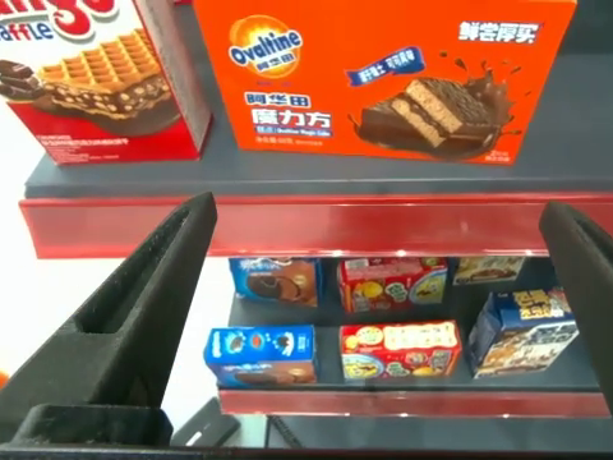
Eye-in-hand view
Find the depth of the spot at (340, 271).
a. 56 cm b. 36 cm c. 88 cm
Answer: a
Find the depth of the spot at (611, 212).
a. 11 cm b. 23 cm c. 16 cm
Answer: b
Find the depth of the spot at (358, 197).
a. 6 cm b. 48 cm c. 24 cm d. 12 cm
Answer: c
